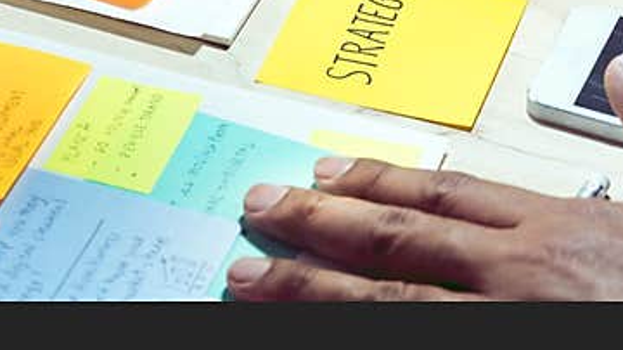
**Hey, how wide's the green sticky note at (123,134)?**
4.0 cm

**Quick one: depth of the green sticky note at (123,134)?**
85.7 cm

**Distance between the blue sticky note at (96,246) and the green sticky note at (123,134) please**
5.1 cm

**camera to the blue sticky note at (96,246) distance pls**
81.9 cm

